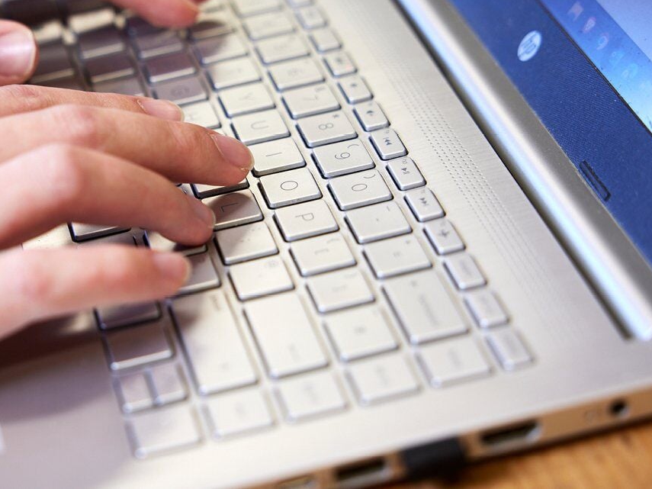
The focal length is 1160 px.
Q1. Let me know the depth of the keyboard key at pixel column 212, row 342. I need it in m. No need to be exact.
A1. 0.46

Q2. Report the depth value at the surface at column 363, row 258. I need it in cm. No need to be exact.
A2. 49

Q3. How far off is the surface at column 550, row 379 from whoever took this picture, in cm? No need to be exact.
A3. 44

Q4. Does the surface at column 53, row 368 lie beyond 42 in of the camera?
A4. no

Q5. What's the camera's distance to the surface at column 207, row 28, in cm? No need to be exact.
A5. 62

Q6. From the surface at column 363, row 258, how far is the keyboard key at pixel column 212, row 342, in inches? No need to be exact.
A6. 3

